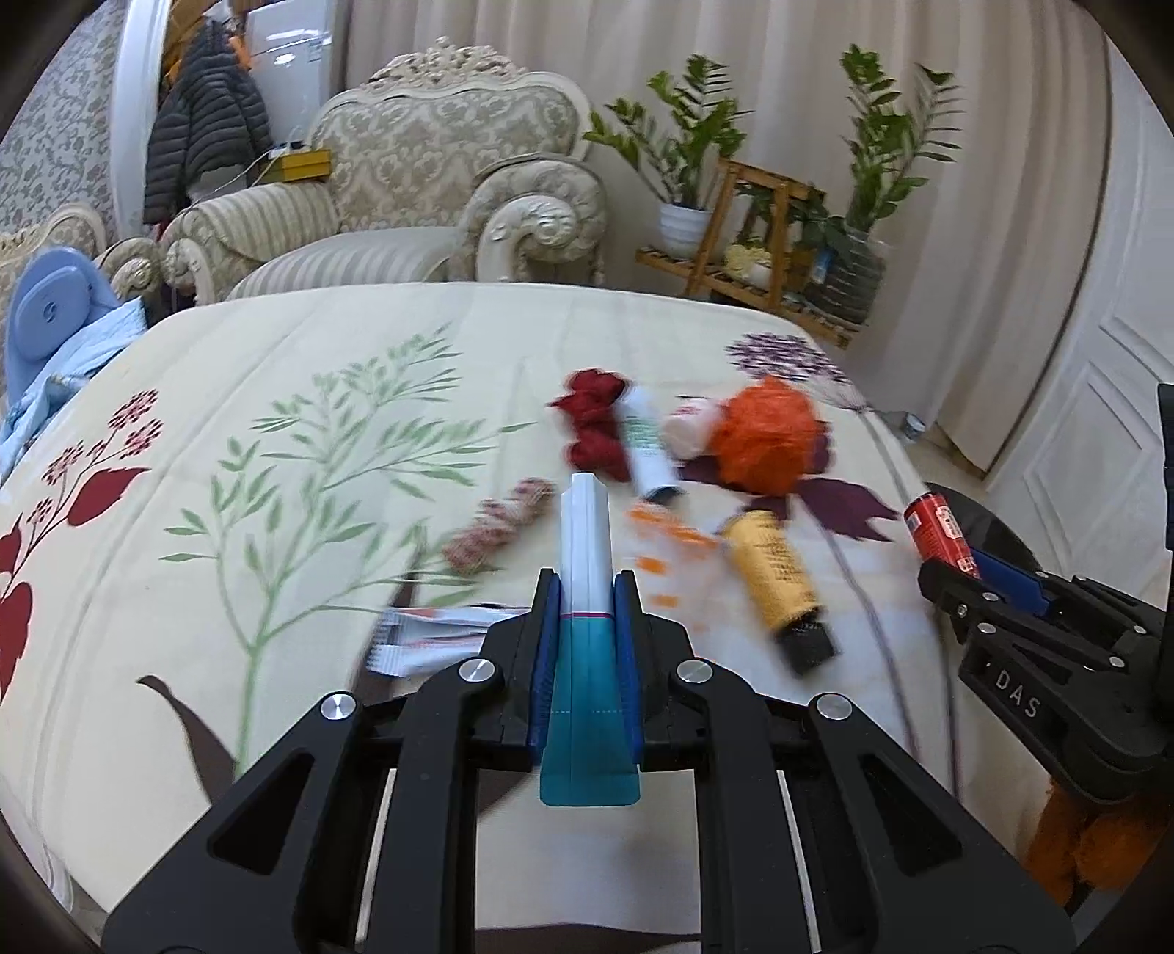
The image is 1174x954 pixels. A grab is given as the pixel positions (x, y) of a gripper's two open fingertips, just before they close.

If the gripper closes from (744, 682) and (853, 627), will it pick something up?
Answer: Yes

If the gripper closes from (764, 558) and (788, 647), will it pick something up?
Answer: No

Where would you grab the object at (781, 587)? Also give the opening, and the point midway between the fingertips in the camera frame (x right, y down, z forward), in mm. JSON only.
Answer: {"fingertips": [[695, 582], [817, 569]], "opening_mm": 60, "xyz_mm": [72, 42, 175]}

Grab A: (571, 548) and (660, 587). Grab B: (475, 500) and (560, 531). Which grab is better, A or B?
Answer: B

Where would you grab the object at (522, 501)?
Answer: [[467, 506], [536, 552]]

